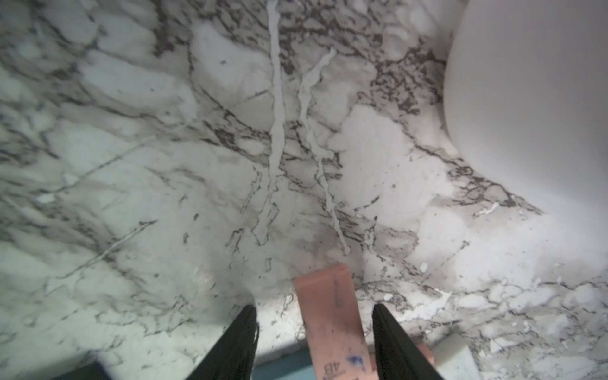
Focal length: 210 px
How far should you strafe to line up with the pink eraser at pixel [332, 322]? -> 0.3 inches right
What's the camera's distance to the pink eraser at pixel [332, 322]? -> Roughly 3.4 inches
